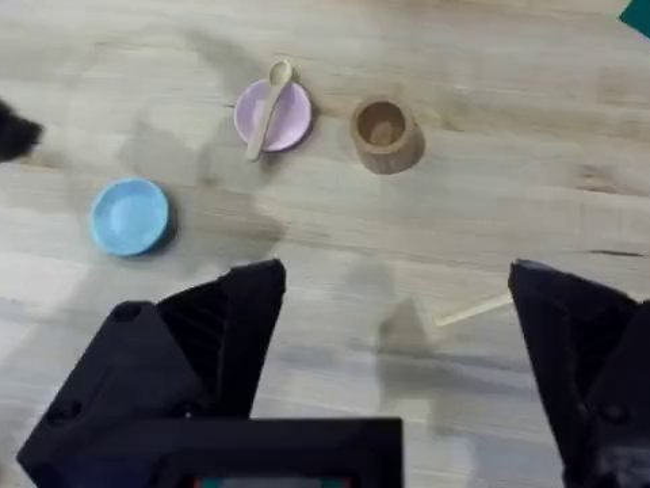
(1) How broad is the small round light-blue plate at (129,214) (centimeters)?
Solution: ~7.9 cm
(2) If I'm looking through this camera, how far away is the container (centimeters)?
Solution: ~47.8 cm
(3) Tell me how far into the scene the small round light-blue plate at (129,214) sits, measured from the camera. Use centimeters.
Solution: ~49.8 cm
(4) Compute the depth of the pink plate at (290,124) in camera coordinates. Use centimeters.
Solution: ~50.3 cm
